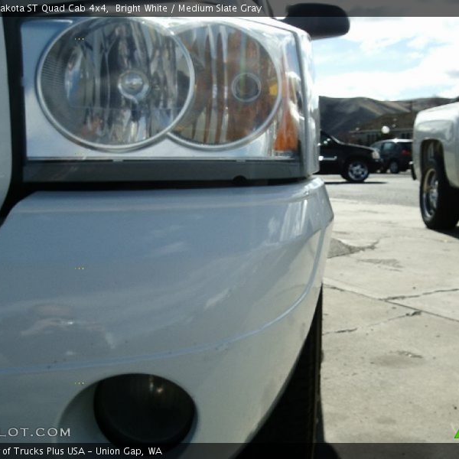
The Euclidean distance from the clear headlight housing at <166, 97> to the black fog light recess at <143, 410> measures 36.5 cm.
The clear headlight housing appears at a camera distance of 113.4 cm.
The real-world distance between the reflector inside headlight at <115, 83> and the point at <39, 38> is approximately 10.0 cm.
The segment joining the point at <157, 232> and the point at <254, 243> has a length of 10.8 cm.
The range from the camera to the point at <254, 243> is 107.3 cm.
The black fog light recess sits 113.2 cm from the camera.
